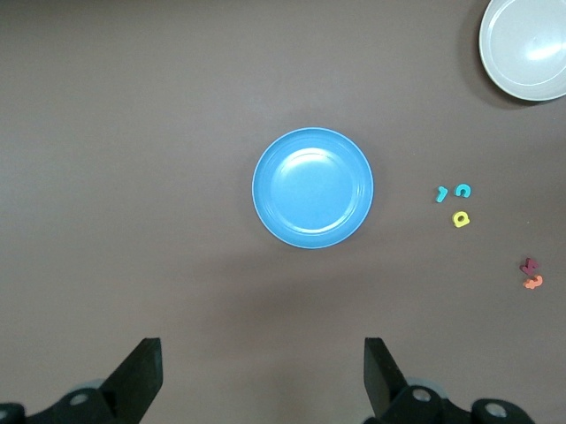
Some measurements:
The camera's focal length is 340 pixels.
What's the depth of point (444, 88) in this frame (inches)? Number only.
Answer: 22.0
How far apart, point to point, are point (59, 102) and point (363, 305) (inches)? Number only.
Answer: 24.6
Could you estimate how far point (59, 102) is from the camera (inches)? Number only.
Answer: 22.4
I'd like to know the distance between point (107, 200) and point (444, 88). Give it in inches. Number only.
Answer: 23.5
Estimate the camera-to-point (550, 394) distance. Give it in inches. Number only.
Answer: 24.7
